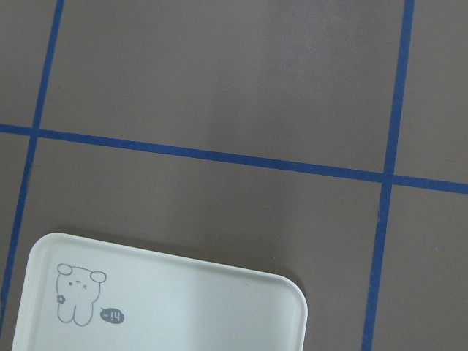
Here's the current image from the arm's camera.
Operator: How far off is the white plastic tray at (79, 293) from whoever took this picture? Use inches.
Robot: Around 14.9 in.
